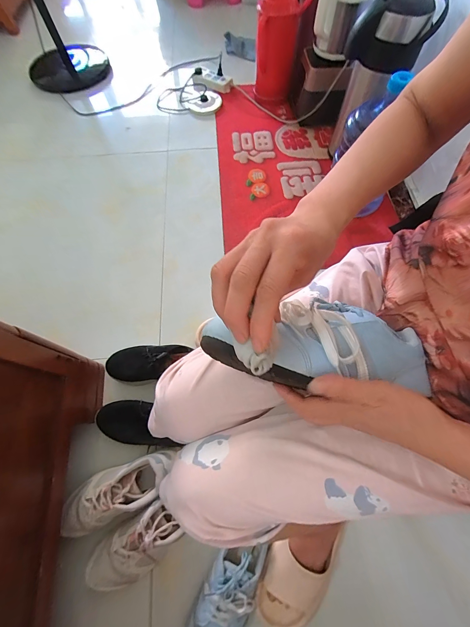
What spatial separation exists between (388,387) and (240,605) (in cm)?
53.0

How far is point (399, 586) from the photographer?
2.104ft

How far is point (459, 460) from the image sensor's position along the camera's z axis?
20.8 cm

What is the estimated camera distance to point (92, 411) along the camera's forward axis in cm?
66.1

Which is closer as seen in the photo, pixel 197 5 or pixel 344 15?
pixel 344 15

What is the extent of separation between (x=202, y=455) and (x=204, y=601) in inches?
16.63

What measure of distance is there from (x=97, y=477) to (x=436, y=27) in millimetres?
1277

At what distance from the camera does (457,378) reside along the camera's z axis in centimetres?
26.7

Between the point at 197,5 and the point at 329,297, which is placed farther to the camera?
the point at 197,5

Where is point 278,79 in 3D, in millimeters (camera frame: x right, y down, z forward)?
(180, -962, 1074)

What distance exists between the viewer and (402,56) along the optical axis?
0.663 m

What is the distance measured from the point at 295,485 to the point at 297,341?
5.87 inches

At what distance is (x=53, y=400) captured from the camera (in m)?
0.625

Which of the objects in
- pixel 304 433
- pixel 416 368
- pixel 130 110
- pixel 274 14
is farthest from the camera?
pixel 130 110

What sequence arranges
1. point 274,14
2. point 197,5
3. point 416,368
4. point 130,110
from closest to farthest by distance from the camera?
1. point 416,368
2. point 274,14
3. point 130,110
4. point 197,5

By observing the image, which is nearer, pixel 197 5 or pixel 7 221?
pixel 7 221

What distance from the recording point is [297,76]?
100.0cm

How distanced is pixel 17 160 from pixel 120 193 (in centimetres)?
49.9

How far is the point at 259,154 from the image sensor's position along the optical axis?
1006mm

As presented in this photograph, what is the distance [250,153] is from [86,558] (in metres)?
1.223

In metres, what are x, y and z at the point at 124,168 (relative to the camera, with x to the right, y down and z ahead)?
(-0.465, -0.614, 1.149)

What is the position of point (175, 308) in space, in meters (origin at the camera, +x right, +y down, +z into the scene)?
(-0.168, -0.016, 0.801)

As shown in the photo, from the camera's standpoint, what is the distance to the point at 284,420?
33.0 centimetres
